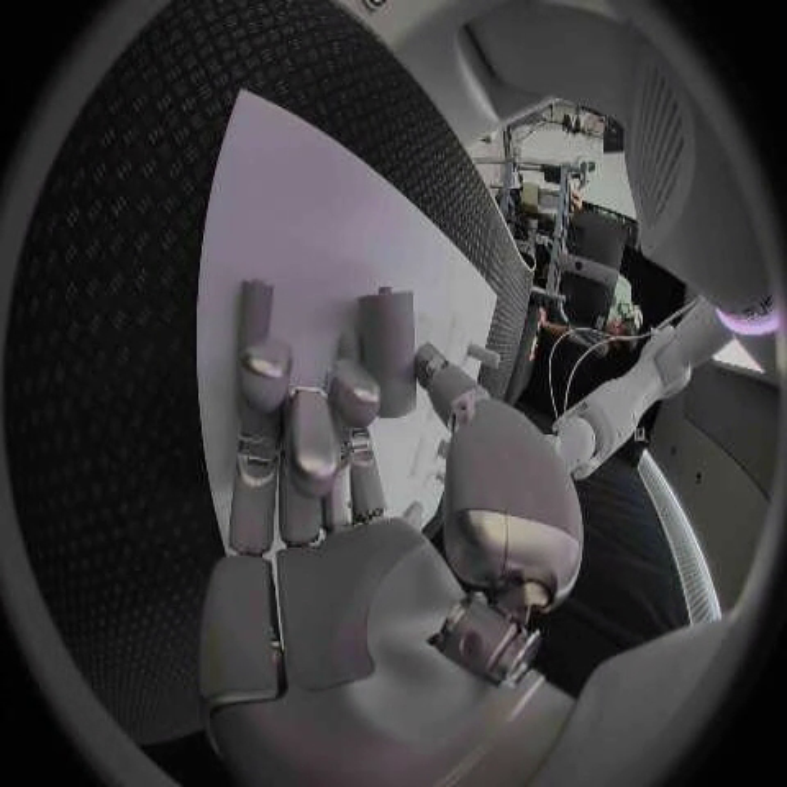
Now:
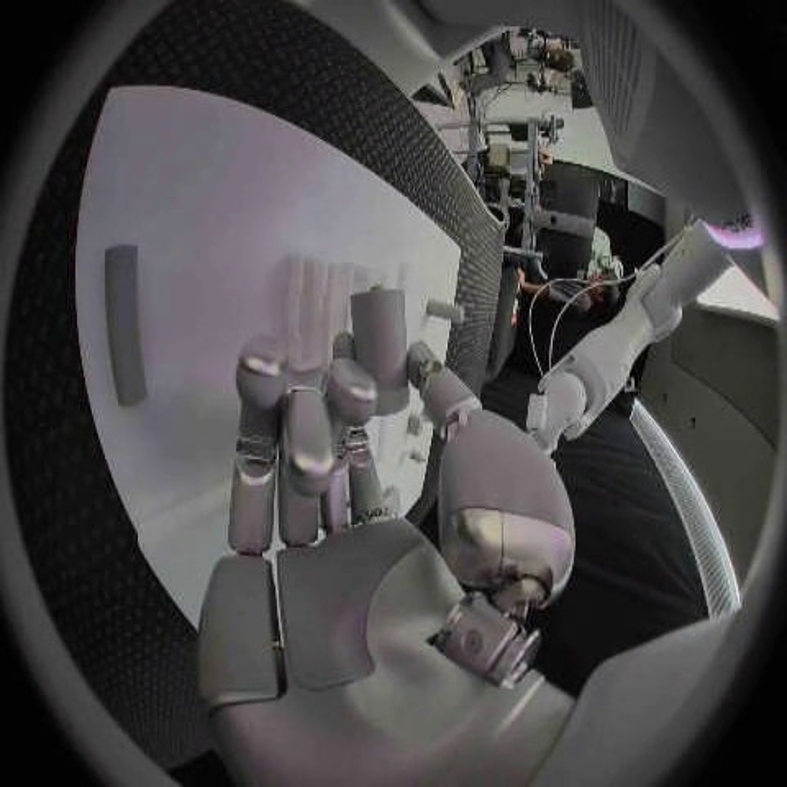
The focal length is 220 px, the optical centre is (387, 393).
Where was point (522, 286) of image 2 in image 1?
[542, 324]
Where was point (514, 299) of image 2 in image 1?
[533, 336]
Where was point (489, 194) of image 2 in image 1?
[519, 232]
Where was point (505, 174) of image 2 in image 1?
[535, 214]
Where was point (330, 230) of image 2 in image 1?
[407, 280]
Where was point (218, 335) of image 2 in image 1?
[320, 356]
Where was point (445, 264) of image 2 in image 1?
[482, 310]
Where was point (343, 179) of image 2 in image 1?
[420, 237]
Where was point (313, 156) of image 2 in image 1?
[402, 215]
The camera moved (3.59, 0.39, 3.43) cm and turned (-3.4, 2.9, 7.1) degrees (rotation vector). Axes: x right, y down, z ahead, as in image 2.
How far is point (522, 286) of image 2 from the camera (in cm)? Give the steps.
Same point in image 1: (542, 324)
Lens distortion: too large to triangulate
Estimated depth ≈ 147.2 cm
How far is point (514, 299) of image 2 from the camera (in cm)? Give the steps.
Same point in image 1: (533, 336)
Lens distortion: too large to triangulate
Estimated depth ≈ 139.1 cm
